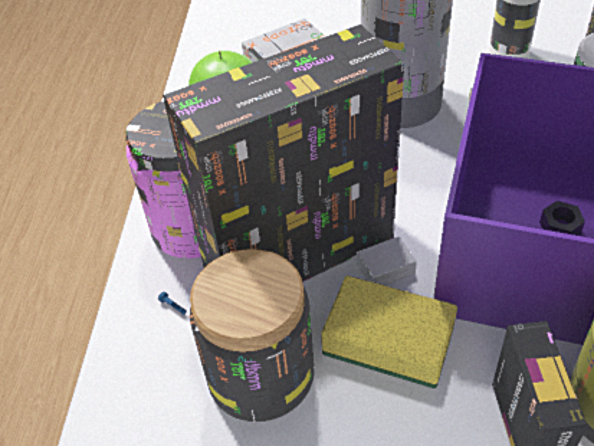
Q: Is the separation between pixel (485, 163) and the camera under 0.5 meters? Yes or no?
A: No.
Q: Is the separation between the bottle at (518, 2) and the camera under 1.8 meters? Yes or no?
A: Yes.
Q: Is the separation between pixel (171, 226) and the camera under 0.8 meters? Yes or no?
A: Yes.
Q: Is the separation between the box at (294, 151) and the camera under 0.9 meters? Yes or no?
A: Yes.
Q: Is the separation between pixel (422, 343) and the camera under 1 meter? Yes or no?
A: Yes.
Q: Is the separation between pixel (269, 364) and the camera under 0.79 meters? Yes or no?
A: Yes.
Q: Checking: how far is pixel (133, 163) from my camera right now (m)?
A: 0.597
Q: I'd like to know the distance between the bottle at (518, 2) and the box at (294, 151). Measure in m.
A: 0.378
